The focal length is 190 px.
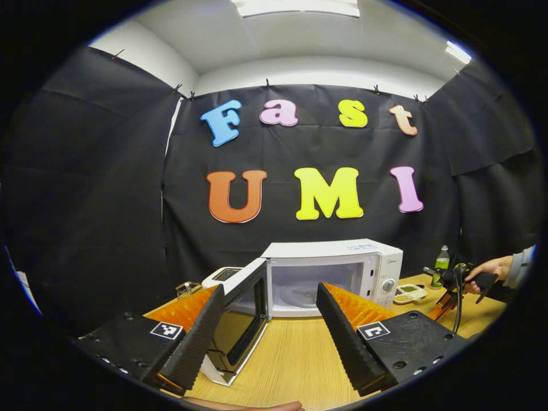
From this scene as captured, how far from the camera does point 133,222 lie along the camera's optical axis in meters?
0.677

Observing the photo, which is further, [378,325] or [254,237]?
[254,237]

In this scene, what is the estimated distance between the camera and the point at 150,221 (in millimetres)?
775

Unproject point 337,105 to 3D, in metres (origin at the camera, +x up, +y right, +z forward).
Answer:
(0.707, 0.393, 0.925)

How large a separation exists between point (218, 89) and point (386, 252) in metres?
1.430

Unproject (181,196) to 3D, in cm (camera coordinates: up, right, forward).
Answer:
(5.8, -48.8, 87.9)

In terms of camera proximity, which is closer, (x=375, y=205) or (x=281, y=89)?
(x=375, y=205)

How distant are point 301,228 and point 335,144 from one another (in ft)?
1.771

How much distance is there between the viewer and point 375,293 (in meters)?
0.385

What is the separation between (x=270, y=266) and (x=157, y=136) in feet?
3.186

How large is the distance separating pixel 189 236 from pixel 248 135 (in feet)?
2.254

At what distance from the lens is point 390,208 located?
0.781 meters

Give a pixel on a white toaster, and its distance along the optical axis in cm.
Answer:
(221,275), 49.6 cm

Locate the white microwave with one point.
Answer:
[333, 268]

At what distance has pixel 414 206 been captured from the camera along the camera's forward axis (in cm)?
74.8

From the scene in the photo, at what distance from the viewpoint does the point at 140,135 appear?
2.306 ft

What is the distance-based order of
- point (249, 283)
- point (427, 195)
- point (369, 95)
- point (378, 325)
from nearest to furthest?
point (378, 325) < point (249, 283) < point (427, 195) < point (369, 95)

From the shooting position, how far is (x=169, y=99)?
843 mm

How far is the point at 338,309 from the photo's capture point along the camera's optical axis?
0.311 ft
